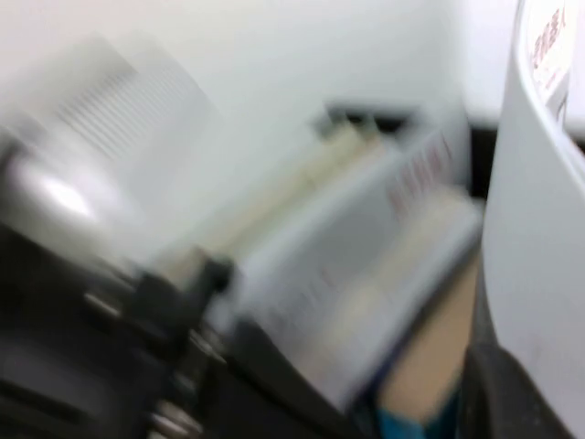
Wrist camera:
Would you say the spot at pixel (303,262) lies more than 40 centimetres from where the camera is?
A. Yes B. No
B.
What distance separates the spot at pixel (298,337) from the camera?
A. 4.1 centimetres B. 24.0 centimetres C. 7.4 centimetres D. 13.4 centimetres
B.
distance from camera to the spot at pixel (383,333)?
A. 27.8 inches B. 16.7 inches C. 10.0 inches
C.
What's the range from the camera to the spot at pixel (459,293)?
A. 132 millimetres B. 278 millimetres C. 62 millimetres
B.
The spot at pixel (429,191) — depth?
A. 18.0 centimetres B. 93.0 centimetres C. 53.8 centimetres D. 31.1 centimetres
D.
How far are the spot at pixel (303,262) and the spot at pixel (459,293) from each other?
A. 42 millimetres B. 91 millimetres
B.
